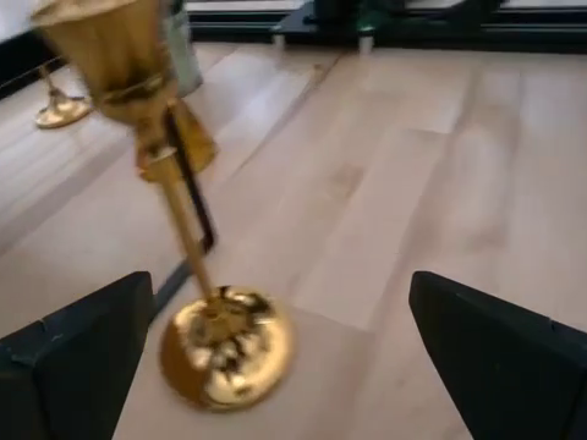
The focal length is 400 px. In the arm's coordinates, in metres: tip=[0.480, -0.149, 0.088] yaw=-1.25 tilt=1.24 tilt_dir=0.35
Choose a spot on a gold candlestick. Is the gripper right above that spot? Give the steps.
Gold candlestick: at (225, 355)
Spot straight below the gripper: (293, 438)
Error right in the picture ≈ -0.029 m
Error up in the picture ≈ 0.035 m
Picture right, in the arm's axes = (cos(yaw), sin(yaw)) = (cos(-1.25), sin(-1.25)) = (0.315, -0.949)
Picture up, in the arm's axes = (-sin(yaw), cos(yaw)) = (0.949, 0.315)
Move = error right * picture right + error up * picture up = -0.029 * (0.315, -0.949) + 0.035 * (0.949, 0.315) = (0.024, 0.039) m
Target = tip + move = (0.480, -0.149) + (0.024, 0.039) = (0.504, -0.110) m
Length of the move = sqrt(0.024^2 + 0.039^2) = 0.046 m
Lined up (within 0.02 m)? 0.046 >= 0.02, so no
